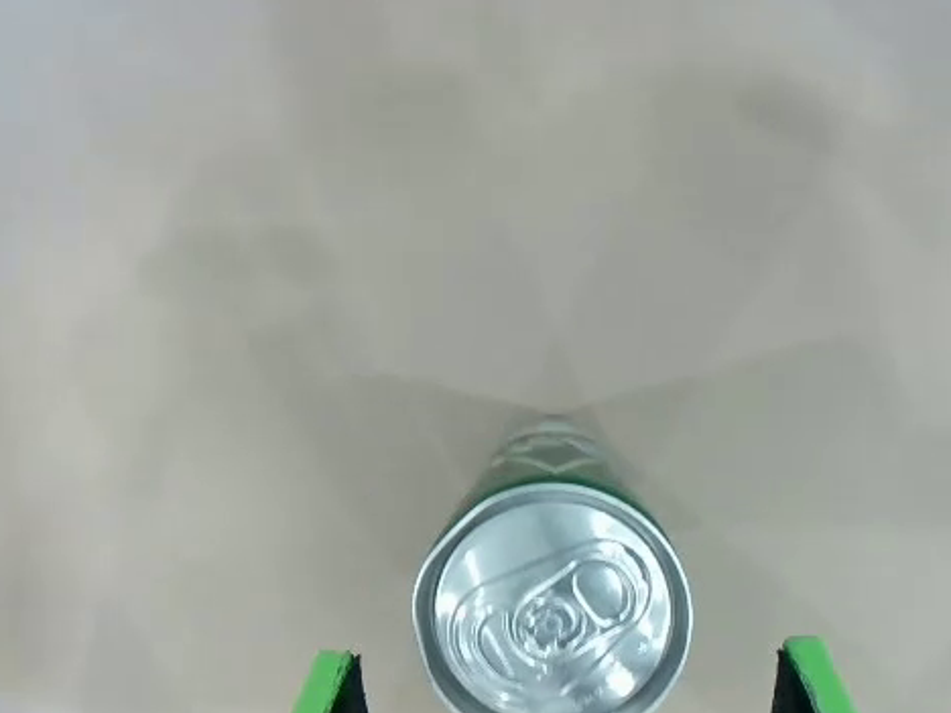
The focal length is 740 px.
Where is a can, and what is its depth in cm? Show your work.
Location: (553, 594)
Endpoints: (433, 682), (653, 522)
Size in pixels = √((653 - 433)² + (682 - 522)²) = 272 px
True size ≈ 5.1 cm
Depth = focal length · true size / size in pixels = 740 · 5.1 / 272 = 13.9 cm
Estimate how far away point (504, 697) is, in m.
0.136
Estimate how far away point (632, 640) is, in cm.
13.5
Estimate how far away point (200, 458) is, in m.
0.263
